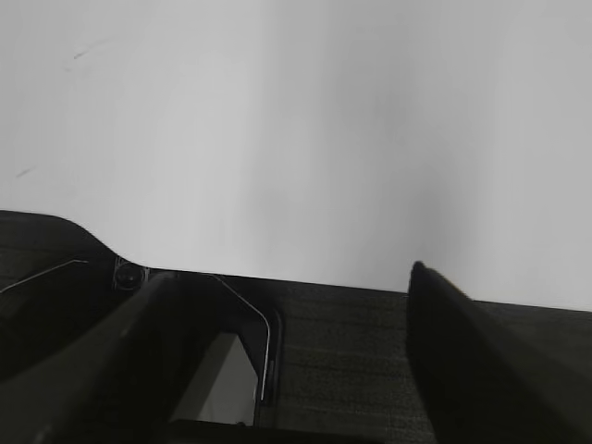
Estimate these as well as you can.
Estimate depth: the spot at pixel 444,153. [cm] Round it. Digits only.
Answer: 28
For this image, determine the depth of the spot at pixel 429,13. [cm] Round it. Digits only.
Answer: 28
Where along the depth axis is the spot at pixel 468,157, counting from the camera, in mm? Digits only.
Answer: 279
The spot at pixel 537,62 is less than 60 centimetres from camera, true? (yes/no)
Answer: Yes
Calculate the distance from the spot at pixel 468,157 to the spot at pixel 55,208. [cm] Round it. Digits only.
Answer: 25
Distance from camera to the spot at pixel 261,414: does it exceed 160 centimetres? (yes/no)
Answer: No
